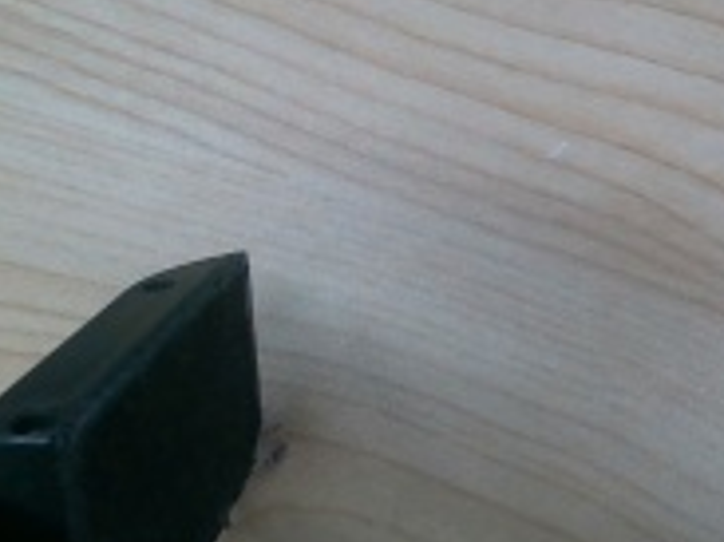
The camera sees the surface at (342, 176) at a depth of 12 cm.
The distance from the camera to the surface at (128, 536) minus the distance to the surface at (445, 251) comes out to -4 cm.
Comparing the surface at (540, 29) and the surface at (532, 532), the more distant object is the surface at (540, 29).
